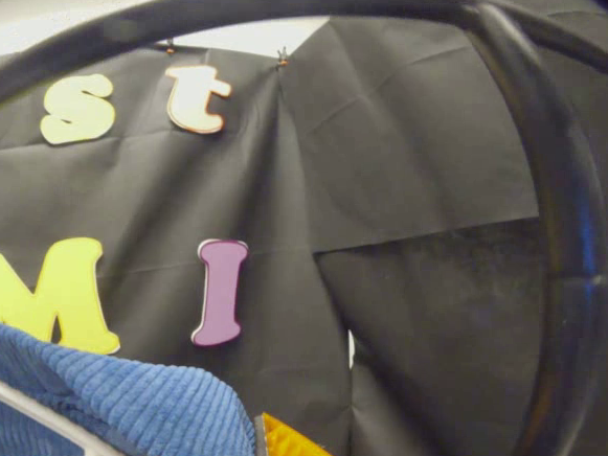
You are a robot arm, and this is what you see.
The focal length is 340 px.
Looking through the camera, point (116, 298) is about 608 mm away.
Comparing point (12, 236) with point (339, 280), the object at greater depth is point (339, 280).
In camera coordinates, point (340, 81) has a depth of 812 mm.
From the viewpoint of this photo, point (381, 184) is 708 mm away.
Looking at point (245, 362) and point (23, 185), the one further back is point (245, 362).
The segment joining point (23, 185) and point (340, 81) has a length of 816 mm.
